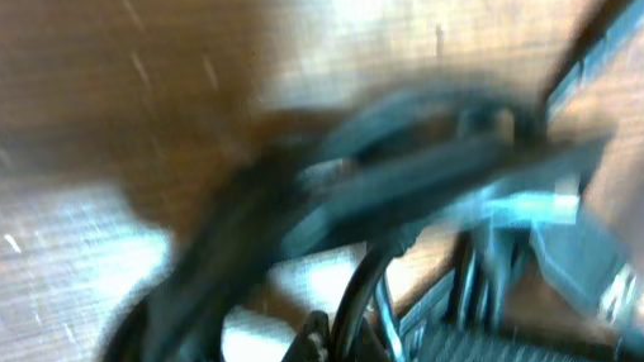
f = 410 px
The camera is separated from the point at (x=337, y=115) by 96 mm.
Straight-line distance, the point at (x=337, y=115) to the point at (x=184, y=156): 35 mm.
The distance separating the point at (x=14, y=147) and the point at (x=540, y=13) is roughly 119 mm.
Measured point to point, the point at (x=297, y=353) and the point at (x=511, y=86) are 83 mm apart.
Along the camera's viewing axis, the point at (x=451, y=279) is 134 mm out.
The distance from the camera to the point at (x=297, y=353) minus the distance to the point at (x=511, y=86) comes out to -33 mm.
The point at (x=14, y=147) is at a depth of 83 mm.
